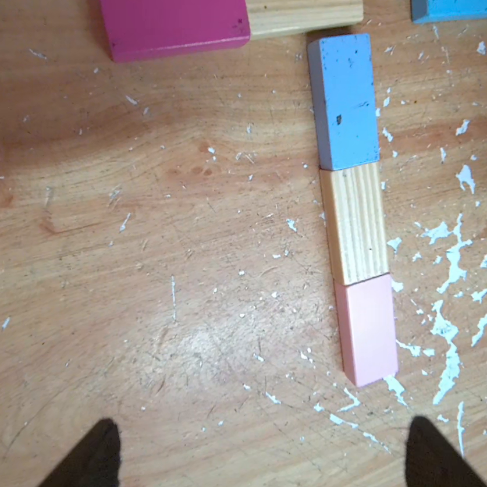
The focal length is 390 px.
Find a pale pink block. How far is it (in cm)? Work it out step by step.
Pixel: (367, 326)
Opposite edges: (362, 282), (373, 382)
Size in the image = sqrt((373 - 362)^2 + (382 - 282)^2) = 101 px
Actual size ≈ 5.9 cm
Distance from the camera = focal length * actual size / size in the image = 390 * 5.9 / 101 = 22.8 cm
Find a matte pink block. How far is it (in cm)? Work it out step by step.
Pixel: (177, 13)
Opposite edges: (104, 21), (245, 3)
Size in the image = sqrt((245 - 104)^2 + (21 - 3)^2) = 142 px
Actual size ≈ 5.9 cm
Distance from the camera = focal length * actual size / size in the image = 390 * 5.9 / 142 = 16.2 cm
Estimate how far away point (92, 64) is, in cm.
17.0
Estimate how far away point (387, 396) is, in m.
0.253
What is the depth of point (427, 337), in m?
0.256
